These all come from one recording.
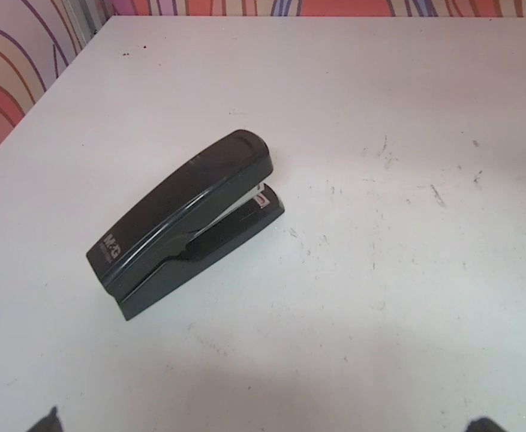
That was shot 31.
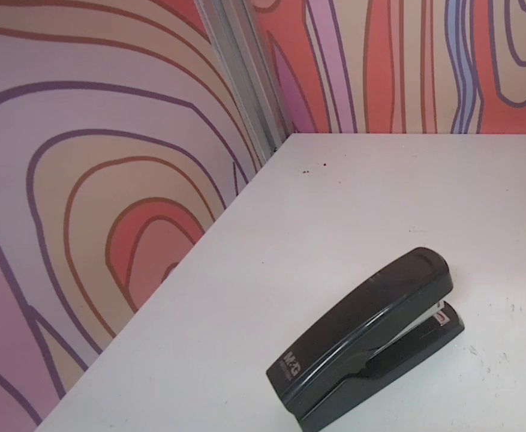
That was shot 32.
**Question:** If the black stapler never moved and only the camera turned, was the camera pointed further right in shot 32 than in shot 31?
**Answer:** no

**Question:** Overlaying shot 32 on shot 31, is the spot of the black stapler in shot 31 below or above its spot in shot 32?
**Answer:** above

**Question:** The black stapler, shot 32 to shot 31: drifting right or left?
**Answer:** left

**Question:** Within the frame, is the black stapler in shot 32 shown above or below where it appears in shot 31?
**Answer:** below

